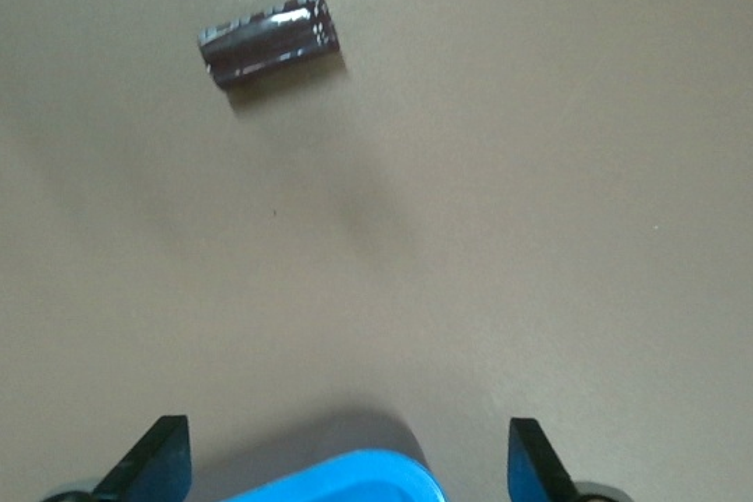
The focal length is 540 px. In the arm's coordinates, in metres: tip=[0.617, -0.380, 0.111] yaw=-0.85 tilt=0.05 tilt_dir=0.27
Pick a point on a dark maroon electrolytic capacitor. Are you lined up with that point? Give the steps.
Dark maroon electrolytic capacitor: at (292, 32)
Where the gripper would land: (358, 354)
Gap right in the picture ≈ -0.026 m
Gap up in the picture ≈ 0.154 m
Picture right, in the arm's axes = (cos(yaw), sin(yaw)) = (cos(-0.85), sin(-0.85)) = (0.660, -0.751)
Picture up, in the arm's axes = (-sin(yaw), cos(yaw)) = (0.751, 0.660)
Move = gap right × picture right + gap up × picture up = -0.026 × (0.660, -0.751) + 0.154 × (0.751, 0.660) = (0.098, 0.121) m
Goal = tip + move = (0.617, -0.380) + (0.098, 0.121) = (0.715, -0.259) m
Length of the move = √(0.098² + 0.121²) = 0.156 m
Lined up (within 0.02 m)? 0.156 ≥ 0.02, so no
